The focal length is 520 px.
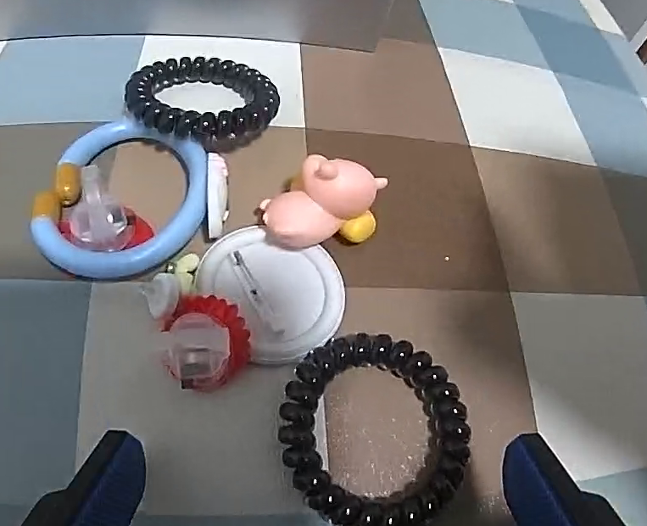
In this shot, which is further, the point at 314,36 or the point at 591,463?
the point at 314,36

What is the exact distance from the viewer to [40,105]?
0.538 feet

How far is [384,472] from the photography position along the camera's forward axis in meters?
0.125

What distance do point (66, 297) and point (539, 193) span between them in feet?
0.546

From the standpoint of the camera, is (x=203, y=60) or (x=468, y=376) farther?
(x=203, y=60)

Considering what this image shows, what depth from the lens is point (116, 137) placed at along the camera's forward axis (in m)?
0.157

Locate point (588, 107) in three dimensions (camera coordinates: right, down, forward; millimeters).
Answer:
(129, -78, 225)

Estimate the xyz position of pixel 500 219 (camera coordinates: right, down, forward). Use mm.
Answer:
(62, -16, 176)

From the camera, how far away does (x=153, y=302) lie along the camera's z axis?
13.0cm

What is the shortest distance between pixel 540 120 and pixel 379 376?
143mm

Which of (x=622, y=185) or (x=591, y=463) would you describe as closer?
(x=591, y=463)

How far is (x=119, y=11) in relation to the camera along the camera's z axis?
0.587ft

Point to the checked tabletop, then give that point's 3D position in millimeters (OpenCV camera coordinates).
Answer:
(1, 390), at (-85, 32, 115)

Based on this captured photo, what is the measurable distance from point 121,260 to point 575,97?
21.6 centimetres

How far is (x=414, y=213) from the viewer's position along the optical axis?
169mm

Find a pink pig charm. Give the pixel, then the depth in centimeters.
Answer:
[323, 204], 14.2 centimeters

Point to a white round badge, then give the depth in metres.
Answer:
[279, 303], 0.141 metres

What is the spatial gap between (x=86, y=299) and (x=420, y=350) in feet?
0.304

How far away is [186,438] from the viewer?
120 mm

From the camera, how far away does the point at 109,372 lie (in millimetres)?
124

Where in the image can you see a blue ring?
(119,204)
